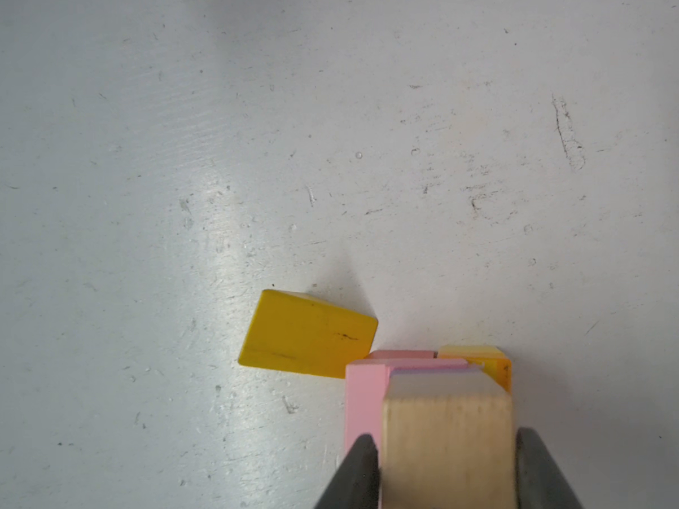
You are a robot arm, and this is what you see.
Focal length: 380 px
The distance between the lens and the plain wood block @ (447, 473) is 81 mm.
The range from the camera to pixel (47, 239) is 244 mm.
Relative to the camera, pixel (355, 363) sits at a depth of 145 mm.
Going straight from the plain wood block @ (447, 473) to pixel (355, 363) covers 67 mm.
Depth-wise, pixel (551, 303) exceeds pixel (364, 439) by 75 mm.
